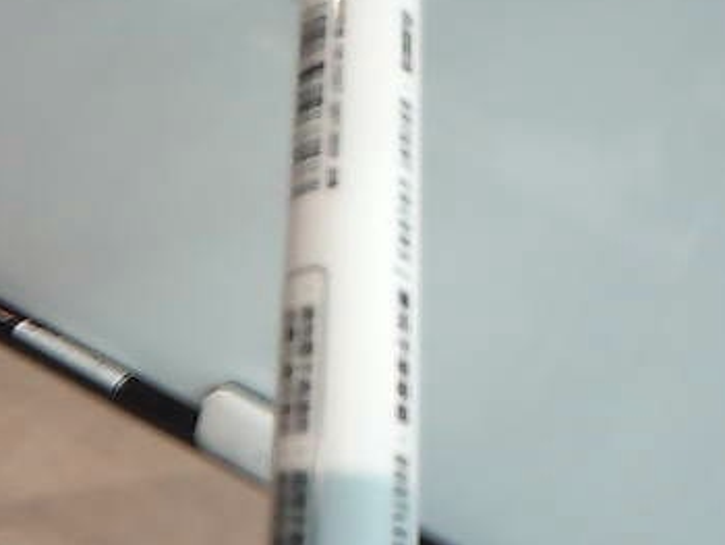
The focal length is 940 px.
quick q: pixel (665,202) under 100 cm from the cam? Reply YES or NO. YES
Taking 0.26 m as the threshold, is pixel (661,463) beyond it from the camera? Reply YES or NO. YES
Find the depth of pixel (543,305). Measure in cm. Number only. 61.5
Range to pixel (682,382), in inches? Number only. 23.4
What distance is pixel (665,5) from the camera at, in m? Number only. 0.503
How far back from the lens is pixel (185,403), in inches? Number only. 31.5
